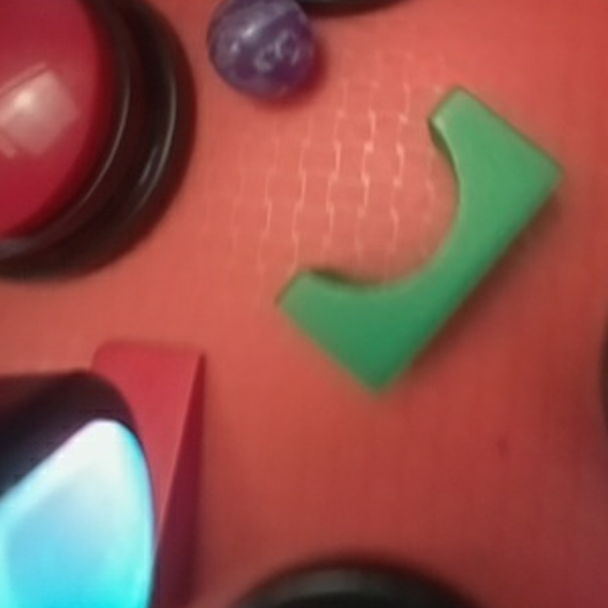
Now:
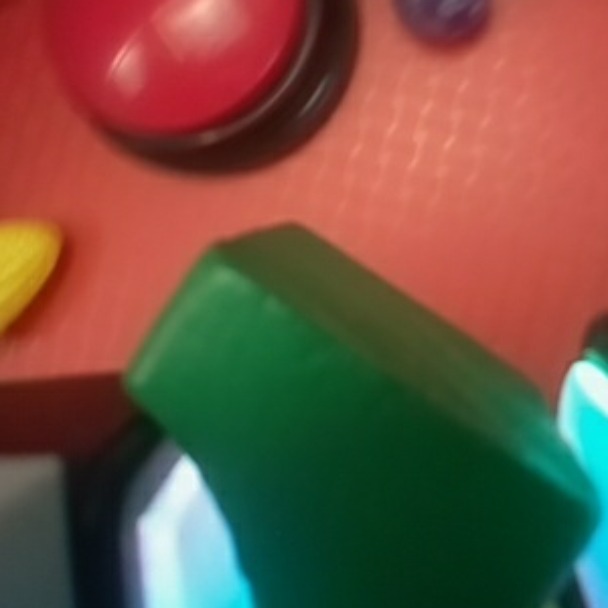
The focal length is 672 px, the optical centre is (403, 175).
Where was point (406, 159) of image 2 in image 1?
[258, 229]
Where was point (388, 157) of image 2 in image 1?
[239, 229]
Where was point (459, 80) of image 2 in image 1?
[301, 136]
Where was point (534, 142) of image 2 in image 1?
[388, 190]
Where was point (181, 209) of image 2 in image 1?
[34, 318]
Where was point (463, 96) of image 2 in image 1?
[308, 153]
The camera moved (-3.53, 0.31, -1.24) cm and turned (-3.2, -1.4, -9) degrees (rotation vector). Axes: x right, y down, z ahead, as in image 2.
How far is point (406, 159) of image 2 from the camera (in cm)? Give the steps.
In image 1: (258, 229)
Lens distortion: small
Without the rotation = (258, 229) rotated by (3.2, 1.4, 9) degrees = (272, 169)
Parallax in x = 272 − 406 = -134 px
Pixels from centre = 272 − 403 = -131 px
Depth = (focal length × move right − pixels from centre × move ahead) / parallax = (672 × (-3.53) − (-131) × (-1.24)) / (-134) = (-2372.16 − 162.44) / (-134) = -2534.6 / (-134) = 18.9 cm
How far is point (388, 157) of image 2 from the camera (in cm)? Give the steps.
In image 1: (239, 229)
Lens distortion: small
Without the rotation = (239, 229) rotated by (3.2, 1.4, 9) degrees = (253, 166)
Parallax in x = 253 − 388 = -135 px
Pixels from centre = 253 − 403 = -150 px
Depth = (focal length × move right − pixels from centre × move ahead) / parallax = (672 × (-3.53) − (-150) × (-1.24)) / (-135) = (-2372.16 − 186) / (-135) = -2558.16 / (-135) = 18.9 cm
